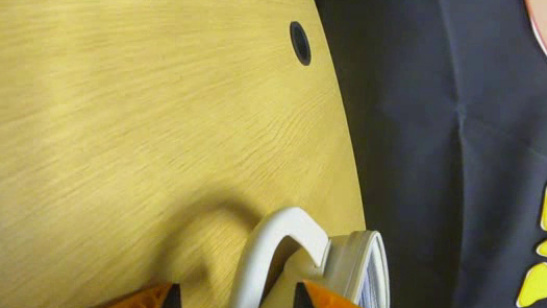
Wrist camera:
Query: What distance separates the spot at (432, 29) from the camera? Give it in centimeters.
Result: 36.2 cm
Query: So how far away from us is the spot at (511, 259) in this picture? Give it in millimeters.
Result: 443 mm
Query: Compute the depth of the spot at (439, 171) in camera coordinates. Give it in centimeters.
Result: 44.2 cm
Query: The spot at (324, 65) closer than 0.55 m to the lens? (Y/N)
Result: Y
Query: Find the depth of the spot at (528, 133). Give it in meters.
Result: 0.365 m
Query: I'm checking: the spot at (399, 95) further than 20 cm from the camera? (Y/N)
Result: Y
